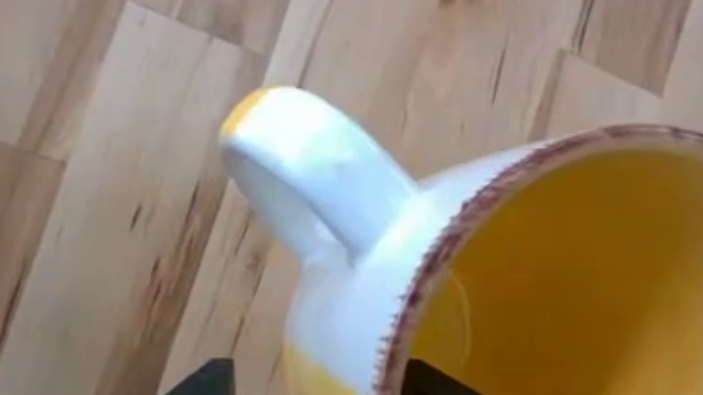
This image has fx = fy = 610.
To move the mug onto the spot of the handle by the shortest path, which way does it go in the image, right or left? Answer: left
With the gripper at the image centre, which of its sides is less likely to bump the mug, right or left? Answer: left
